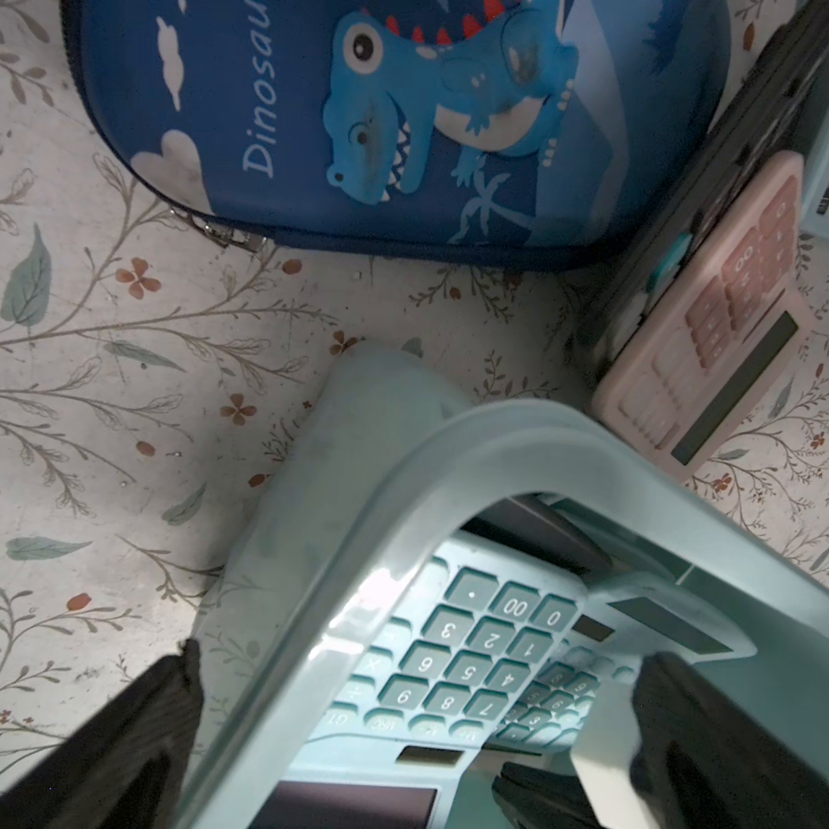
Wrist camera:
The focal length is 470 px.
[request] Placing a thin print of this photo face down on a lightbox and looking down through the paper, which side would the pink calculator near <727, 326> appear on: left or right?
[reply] Left
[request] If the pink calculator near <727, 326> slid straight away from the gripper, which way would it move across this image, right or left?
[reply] Right
